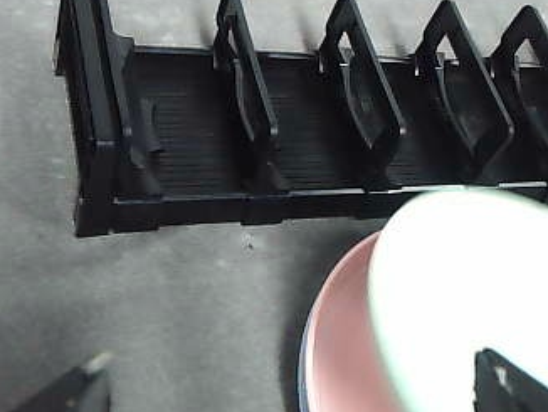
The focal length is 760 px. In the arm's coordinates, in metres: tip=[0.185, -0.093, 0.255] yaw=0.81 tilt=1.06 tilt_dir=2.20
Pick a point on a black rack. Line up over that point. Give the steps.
Black rack: at (384, 118)
Going straight down, the gripper lands: below the picture
Error right in the picture ~ 0.099 m
Error up in the picture ~ 0.231 m
Picture right, in the arm's axes = (cos(yaw), sin(yaw)) = (cos(0.81), sin(0.81)) = (0.689, 0.724)
Picture up, in the arm's axes = (-sin(yaw), cos(yaw)) = (-0.724, 0.689)
Move = error right * picture right + error up * picture up = 0.099 * (0.689, 0.724) + 0.231 * (-0.724, 0.689) = (-0.099, 0.231) m
Goal = tip + move = (0.185, -0.093) + (-0.099, 0.231) = (0.086, 0.138) m
Length of the move = sqrt((-0.099)**2 + 0.231**2) = 0.251 m
Lined up before the move (within 0.02 m)? 0.251 >= 0.02, so no
